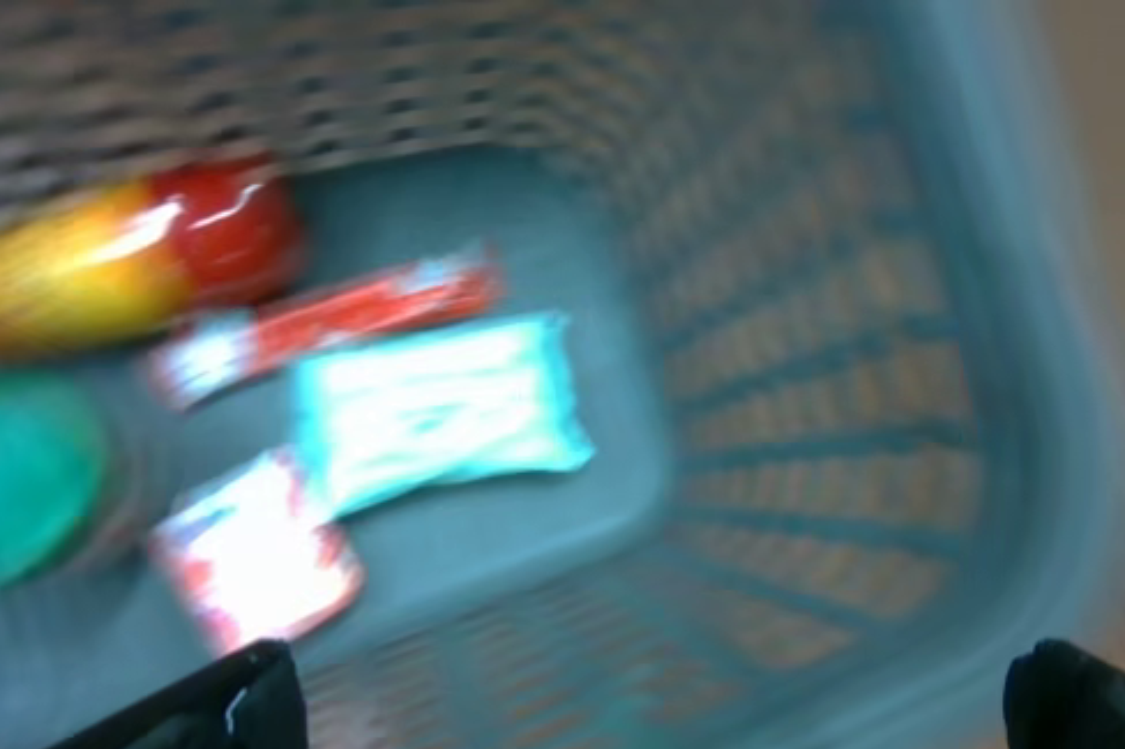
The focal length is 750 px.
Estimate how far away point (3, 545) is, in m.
0.287
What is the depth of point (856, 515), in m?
0.260
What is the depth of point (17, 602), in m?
0.324
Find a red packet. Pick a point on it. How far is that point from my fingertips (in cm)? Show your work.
Where the fingertips would meet: pixel (658, 680), depth ≈ 9.5 cm
Red packet: pixel (252, 551), depth ≈ 33.1 cm
Forward = object depth − fingertip depth = 33.1 − 9.5 = 23.6 cm
Right of the fingertips ≈ -18.3 cm
Down from the fingertips ≈ 2.7 cm
Total distance = √(forward² + right² + down²) = √(23.6² + (-18.3)² + 2.7²) = 30.0 cm
